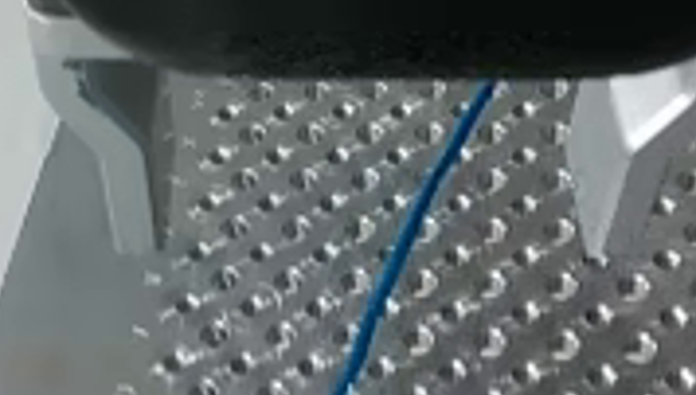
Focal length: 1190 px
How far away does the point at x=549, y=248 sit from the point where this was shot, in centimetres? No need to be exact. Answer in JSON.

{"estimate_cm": 36}

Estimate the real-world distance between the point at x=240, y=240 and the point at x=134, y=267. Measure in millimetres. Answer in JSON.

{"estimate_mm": 34}

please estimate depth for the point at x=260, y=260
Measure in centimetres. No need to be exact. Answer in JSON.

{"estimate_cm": 37}

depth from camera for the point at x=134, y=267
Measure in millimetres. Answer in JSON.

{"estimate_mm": 368}

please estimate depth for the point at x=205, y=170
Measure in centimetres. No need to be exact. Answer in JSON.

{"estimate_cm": 39}

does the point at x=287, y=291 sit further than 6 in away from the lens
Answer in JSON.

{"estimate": true}

